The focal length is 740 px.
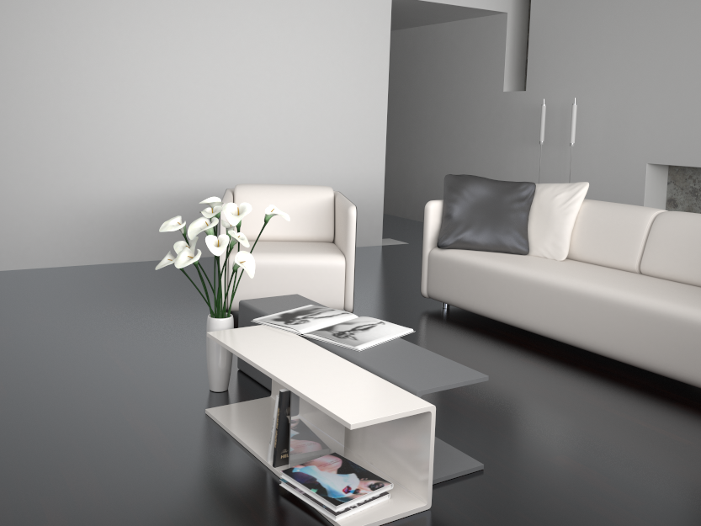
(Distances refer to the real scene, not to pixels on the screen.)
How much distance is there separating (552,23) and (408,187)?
8.99ft

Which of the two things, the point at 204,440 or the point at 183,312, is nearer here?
the point at 204,440

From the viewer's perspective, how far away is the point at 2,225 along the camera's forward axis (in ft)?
16.9

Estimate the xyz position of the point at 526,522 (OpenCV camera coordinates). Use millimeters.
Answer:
(500, 734, 2205)

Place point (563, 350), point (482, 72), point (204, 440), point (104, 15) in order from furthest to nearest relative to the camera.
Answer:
1. point (482, 72)
2. point (104, 15)
3. point (563, 350)
4. point (204, 440)

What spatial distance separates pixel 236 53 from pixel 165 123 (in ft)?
2.68

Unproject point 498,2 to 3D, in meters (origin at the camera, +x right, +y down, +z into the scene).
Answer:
(1.46, -2.56, 7.11)

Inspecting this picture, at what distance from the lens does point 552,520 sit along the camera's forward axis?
87.5 inches

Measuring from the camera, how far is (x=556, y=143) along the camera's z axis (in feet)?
22.4

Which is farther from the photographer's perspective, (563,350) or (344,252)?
(344,252)

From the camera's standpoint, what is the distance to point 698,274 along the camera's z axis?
372 cm

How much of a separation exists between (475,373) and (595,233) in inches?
82.2

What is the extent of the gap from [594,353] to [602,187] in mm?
3163

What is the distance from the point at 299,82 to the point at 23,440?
13.8 ft

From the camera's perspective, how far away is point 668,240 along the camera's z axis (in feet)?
12.7

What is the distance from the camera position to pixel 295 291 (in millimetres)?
4123

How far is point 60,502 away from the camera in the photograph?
2.19 m

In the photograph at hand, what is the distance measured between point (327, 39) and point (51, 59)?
2270mm

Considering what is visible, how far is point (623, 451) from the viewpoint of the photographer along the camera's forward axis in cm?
270

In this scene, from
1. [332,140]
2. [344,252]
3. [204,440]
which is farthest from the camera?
[332,140]

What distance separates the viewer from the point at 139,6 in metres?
5.33

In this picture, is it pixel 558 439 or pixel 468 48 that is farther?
pixel 468 48

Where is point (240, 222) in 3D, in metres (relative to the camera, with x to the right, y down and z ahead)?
(-0.43, -0.16, 2.88)
